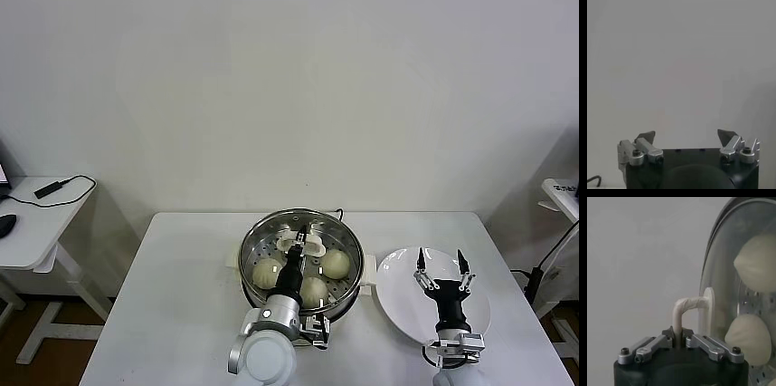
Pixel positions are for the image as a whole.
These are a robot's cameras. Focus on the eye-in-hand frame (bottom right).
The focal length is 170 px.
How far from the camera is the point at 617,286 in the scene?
1.619 feet

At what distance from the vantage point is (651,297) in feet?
1.657

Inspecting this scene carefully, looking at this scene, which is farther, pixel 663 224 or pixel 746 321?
pixel 663 224

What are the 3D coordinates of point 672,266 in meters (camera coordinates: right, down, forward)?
(-0.031, -0.076, 0.529)

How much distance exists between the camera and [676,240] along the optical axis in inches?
21.45

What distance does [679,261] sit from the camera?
1.754 feet

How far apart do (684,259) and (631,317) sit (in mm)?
242

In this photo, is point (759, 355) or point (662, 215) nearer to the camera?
point (759, 355)

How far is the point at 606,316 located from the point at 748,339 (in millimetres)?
387

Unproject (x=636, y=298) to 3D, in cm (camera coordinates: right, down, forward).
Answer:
(-13.7, 2.1, 49.7)

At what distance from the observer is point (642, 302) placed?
49.9 cm

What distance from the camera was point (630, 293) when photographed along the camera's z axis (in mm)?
497

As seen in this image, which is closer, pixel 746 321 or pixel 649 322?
pixel 746 321

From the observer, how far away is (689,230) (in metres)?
0.556

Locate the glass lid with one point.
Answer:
(720, 294)

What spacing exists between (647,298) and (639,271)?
0.289ft

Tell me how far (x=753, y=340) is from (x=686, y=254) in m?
0.361

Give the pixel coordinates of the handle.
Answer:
(687,304)

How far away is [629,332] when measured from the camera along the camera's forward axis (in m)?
0.479
